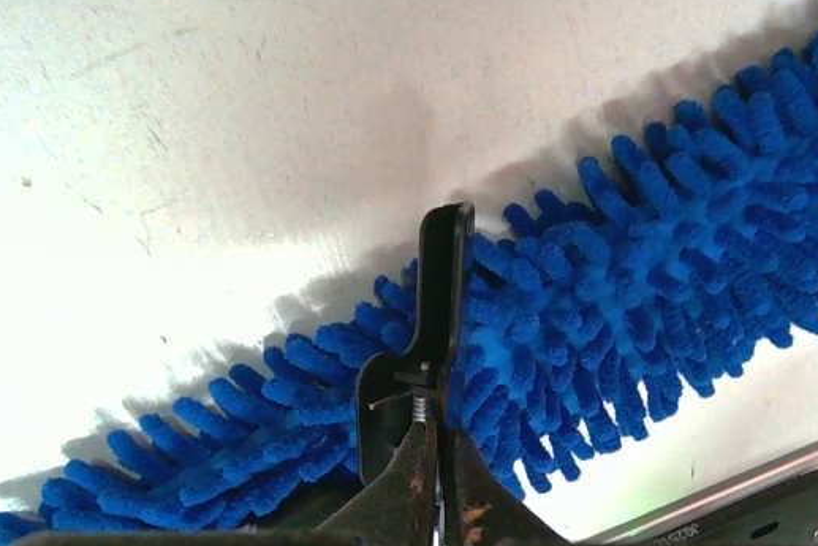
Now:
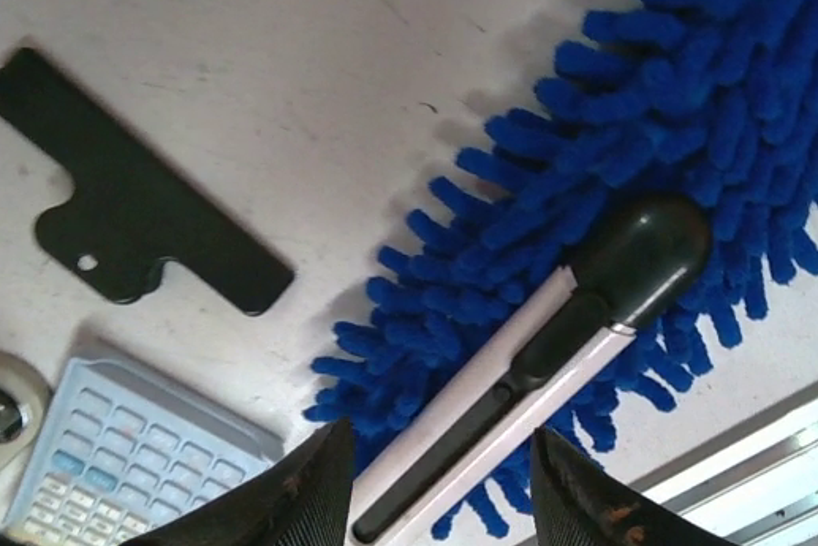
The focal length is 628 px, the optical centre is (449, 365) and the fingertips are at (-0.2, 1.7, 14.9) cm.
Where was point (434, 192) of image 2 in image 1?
[141, 424]
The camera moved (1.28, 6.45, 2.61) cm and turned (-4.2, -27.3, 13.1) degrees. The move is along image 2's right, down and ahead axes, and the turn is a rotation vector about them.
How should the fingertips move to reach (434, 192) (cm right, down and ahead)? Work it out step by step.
Same point in image 1: (141, 424)
Lens distortion: small
With the camera's turn undone = (141, 424) rotated by (4.2, 27.3, -13.1) degrees = (474, 403)
Parallax in y = 403 - 192 = 211 px
Pixels from centre = 403 - 365 = 38 px
Depth = (focal length * move down - pixels from centre * move ahead) / parallax = (628 * 6.45 - 38 * 2.61) / 211 = (4050.6 - 99.18) / 211 = 3951.42 / 211 = 18.7 cm
Right of the camera = (x - centre x) * depth / focal length = (434 - 449) * 18.7 / 628 = -0.4 cm
Down from the camera = (y - centre y) * depth / focal length = (192 - 365) * 18.7 / 628 = -5.2 cm
From the fingertips = (right, down, depth) - fingertips = (-0.4, -5.2, 18.7) - (-0.2, 1.7, 14.9) = (-0.2, -6.9, 3.8) cm
Would the fingertips close on that exact spot? no
